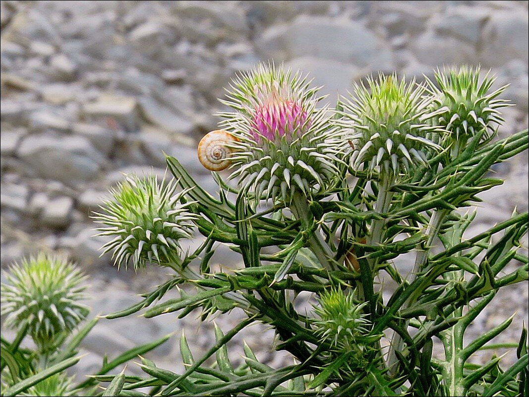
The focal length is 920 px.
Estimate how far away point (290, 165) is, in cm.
30.2
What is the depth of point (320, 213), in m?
0.312
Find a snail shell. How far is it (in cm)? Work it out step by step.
Pixel: (215, 150)
Edges: (208, 168), (223, 131)
Size in the image = sqrt((223 - 208)^2 + (168 - 131)^2) = 40 px
Real size: about 1.4 cm
Distance from the camera = focal length * real size / size in the image = 920 * 1.4 / 40 = 32.2 cm
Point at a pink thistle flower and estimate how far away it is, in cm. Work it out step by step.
Pixel: (278, 118)
Edges: (252, 123), (306, 113)
Size in the image = sqrt((306 - 252)^2 + (123 - 113)^2) = 55 px
Real size: about 1.8 cm
Distance from the camera = focal length * real size / size in the image = 920 * 1.8 / 55 = 30.1 cm
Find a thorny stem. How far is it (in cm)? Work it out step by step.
Pixel: (419, 267)
Edges: (389, 372), (459, 142)
Size in the image = sqrt((459 - 389)^2 + (372 - 142)^2) = 240 px
Real size: about 8.7 cm
Distance from the camera = focal length * real size / size in the image = 920 * 8.7 / 240 = 33.3 cm
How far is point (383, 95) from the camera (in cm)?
31.0
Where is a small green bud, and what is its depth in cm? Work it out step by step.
Pixel: (388, 126)
Edges: (368, 78), (410, 173)
Size in the image = sqrt((410 - 368)^2 + (173 - 78)^2) = 104 px
Real size: about 3.5 cm
Distance from the camera = focal length * real size / size in the image = 920 * 3.5 / 104 = 31.0 cm
